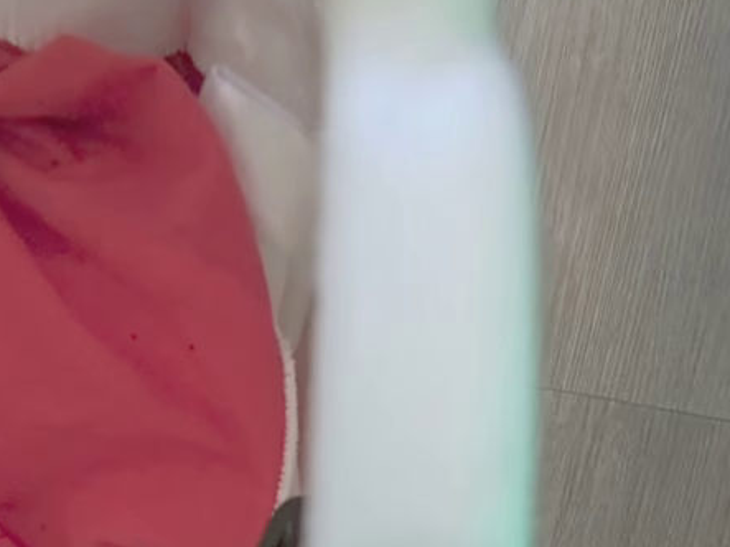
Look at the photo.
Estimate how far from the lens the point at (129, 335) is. approx. 16.6cm
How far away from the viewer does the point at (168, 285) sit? approx. 16.5cm
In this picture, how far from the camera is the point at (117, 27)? approx. 17.4cm
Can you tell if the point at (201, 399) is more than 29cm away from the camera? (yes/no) no
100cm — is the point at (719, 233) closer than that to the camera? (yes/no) yes
